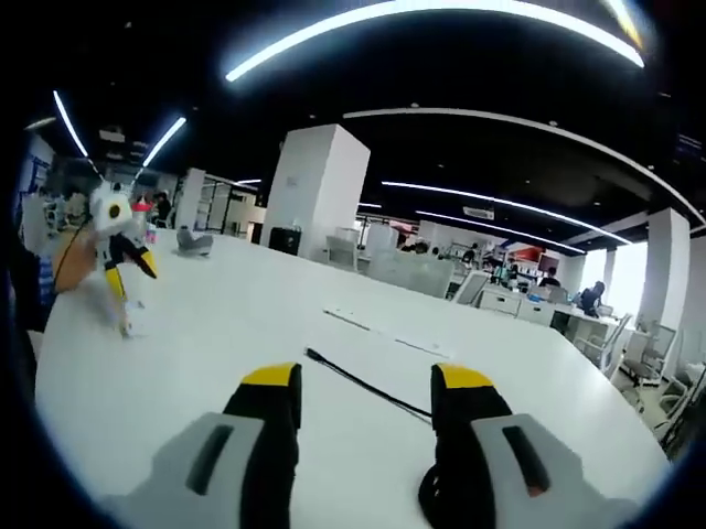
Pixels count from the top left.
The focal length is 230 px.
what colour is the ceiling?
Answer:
black
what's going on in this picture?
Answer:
a gripper's two fingers reach over a white table with a thin black cable-like item on it, in an open office with people working in the background.
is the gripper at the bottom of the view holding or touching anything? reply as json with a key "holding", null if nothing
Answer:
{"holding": null}
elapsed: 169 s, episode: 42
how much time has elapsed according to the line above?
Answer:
169 s
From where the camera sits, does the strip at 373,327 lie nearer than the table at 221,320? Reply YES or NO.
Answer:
NO
